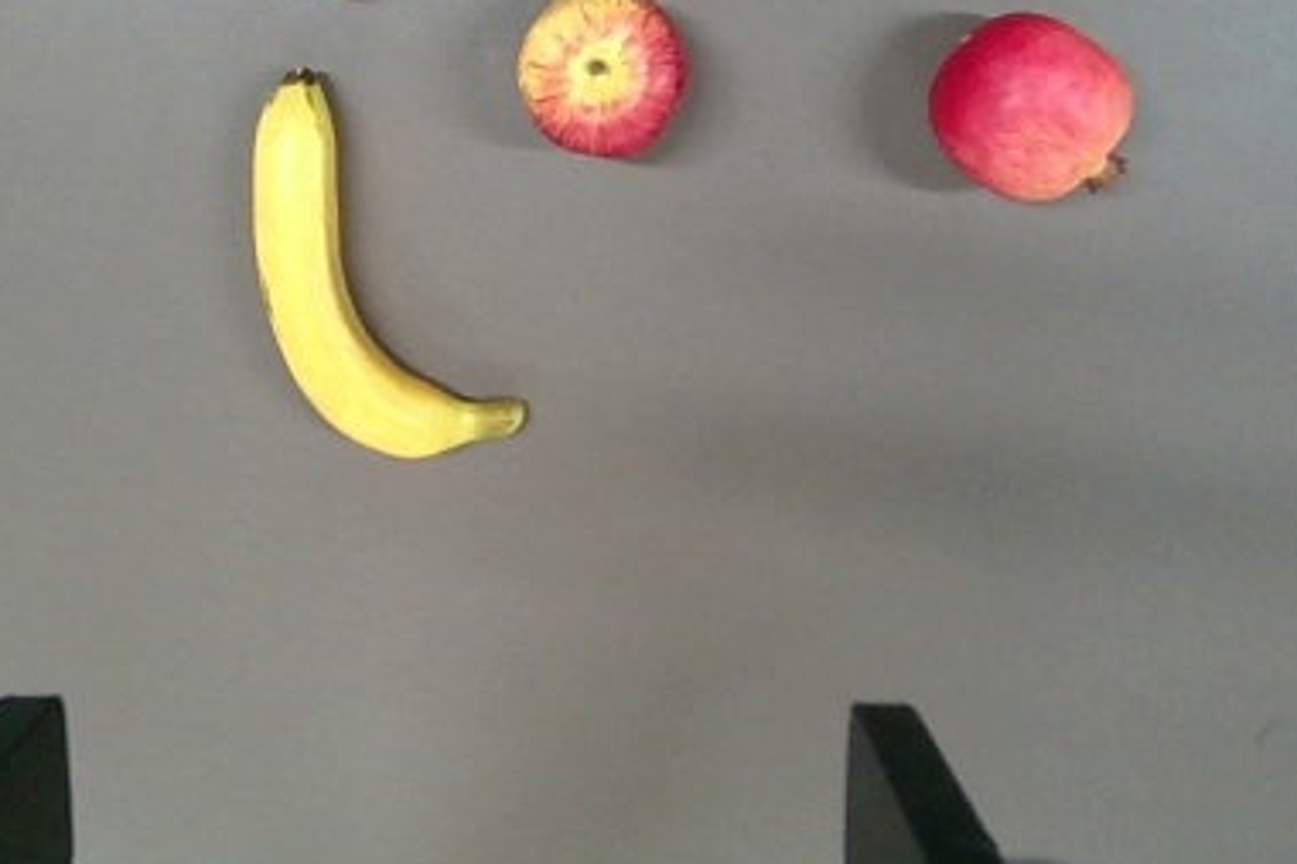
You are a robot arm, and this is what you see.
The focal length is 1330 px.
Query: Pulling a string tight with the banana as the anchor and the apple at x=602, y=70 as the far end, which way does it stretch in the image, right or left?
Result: right
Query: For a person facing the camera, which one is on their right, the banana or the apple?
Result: the banana
